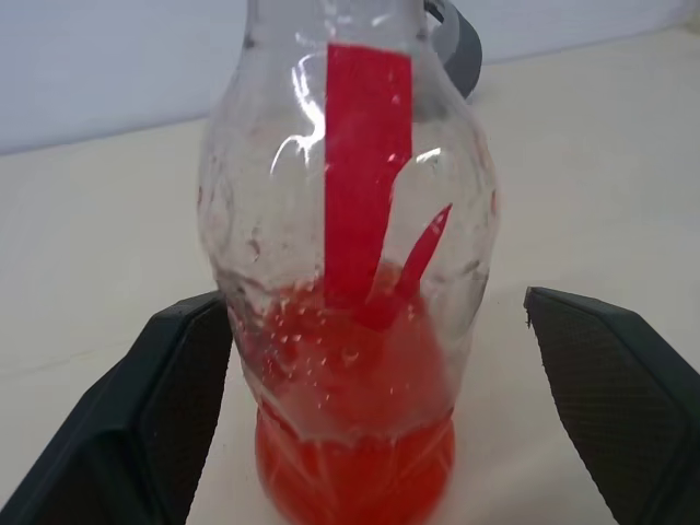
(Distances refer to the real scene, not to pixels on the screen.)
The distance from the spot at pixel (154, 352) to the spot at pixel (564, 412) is 8 cm.
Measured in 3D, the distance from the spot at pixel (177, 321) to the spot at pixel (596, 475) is 8 cm.
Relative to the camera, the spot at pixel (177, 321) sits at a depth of 7 cm.
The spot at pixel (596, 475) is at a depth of 7 cm.
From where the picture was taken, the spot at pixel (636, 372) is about 7 cm away.
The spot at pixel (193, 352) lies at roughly 7 cm from the camera.
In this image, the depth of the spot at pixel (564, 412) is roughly 9 cm.
